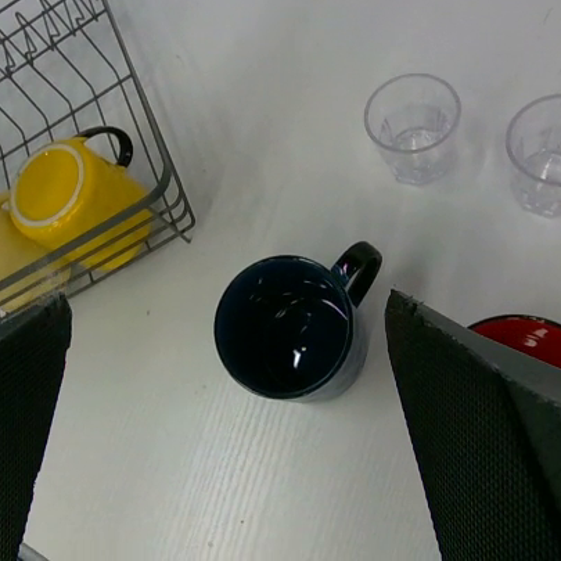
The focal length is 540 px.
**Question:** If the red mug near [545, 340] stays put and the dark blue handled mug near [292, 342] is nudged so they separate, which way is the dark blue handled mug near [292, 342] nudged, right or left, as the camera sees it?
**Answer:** left

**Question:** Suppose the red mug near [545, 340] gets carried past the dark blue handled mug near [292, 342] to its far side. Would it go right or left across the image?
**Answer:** left

